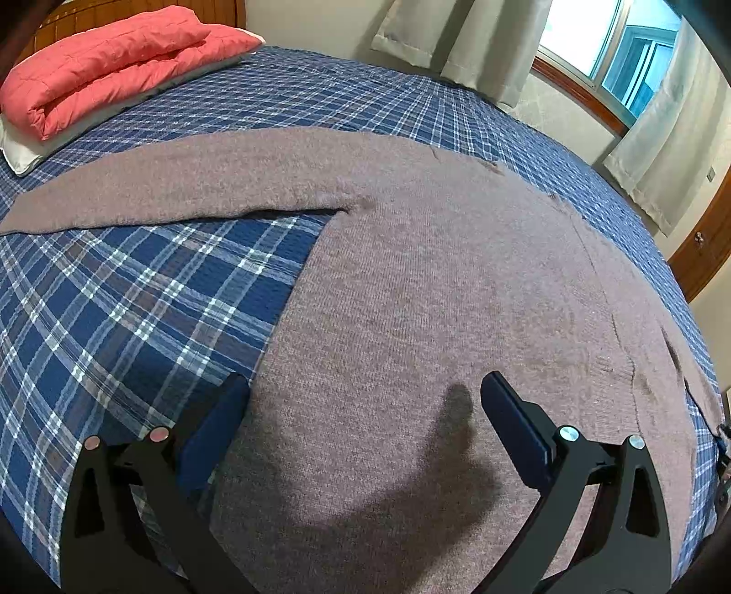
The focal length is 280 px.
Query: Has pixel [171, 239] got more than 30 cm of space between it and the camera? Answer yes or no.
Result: No
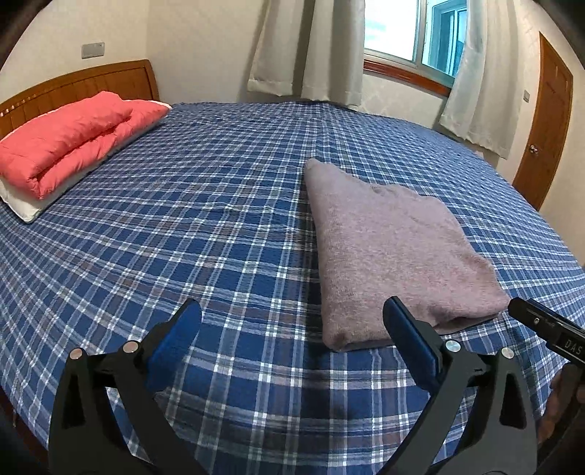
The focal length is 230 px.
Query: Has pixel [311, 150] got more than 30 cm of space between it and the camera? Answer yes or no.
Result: Yes
